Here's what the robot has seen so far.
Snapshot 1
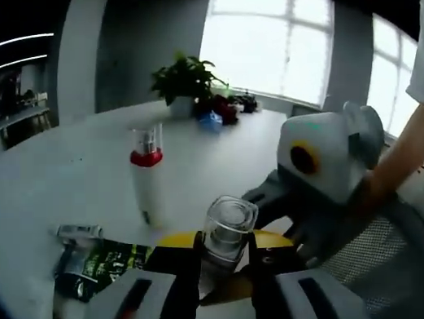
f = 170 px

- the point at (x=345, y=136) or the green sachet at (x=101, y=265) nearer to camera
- The point at (x=345, y=136)
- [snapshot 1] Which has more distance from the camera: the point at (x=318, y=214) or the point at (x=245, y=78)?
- The point at (x=245, y=78)
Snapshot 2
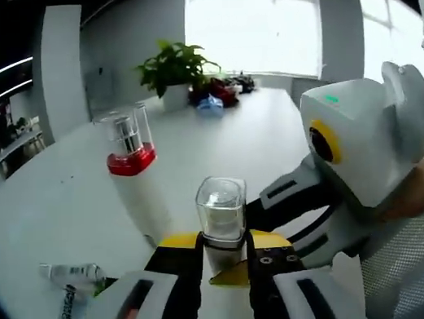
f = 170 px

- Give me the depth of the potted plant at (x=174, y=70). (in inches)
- Approx. 25.6 inches
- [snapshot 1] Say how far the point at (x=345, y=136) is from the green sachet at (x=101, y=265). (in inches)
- Approx. 11.8 inches
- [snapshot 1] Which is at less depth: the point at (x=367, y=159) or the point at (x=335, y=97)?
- The point at (x=367, y=159)
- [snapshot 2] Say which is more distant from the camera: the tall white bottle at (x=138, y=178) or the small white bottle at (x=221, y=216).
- The tall white bottle
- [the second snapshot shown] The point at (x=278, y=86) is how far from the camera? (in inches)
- Approx. 71.5 inches
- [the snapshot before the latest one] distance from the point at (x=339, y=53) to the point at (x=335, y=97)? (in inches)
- Approx. 23.4 inches
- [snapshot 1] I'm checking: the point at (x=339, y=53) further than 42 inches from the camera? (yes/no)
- Yes
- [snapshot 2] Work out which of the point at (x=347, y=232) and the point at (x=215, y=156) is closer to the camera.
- The point at (x=347, y=232)
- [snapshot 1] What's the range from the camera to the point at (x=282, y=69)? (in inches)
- Approx. 69.9 inches
